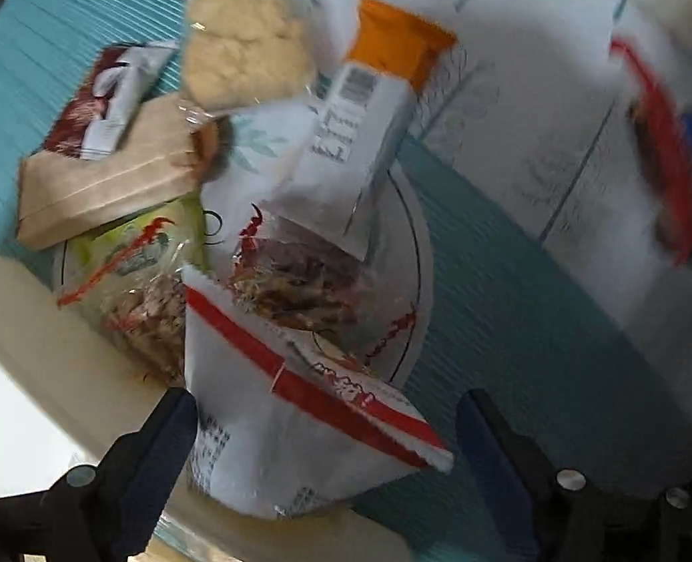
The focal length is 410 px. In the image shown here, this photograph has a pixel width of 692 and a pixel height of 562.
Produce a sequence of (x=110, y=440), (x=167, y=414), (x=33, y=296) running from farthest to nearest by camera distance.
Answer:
(x=33, y=296)
(x=110, y=440)
(x=167, y=414)

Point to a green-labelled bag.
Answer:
(138, 237)

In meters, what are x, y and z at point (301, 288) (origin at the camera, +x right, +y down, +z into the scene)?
(-0.018, 0.003, 0.166)

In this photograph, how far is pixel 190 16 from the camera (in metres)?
0.166

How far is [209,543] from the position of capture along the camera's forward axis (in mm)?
107

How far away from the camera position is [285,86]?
16.7 cm

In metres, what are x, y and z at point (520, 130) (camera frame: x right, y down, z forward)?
(0.095, -0.081, 0.197)

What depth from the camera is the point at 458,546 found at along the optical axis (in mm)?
200

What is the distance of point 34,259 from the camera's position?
0.627 feet

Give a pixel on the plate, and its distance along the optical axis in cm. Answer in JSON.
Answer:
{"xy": [415, 237], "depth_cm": 19.6}

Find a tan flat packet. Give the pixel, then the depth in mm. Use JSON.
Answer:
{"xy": [105, 183], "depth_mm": 172}

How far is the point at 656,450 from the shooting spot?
7.94 inches

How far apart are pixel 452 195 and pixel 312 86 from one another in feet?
0.281

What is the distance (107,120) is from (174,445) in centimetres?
16.4

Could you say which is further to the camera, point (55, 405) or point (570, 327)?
point (570, 327)

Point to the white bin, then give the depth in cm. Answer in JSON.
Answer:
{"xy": [11, 317], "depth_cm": 13.4}

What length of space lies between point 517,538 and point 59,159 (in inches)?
9.61

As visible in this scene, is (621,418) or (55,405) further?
(621,418)

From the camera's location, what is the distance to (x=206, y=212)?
7.64 inches

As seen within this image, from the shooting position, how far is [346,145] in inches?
6.91

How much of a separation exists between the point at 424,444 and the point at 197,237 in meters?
0.140
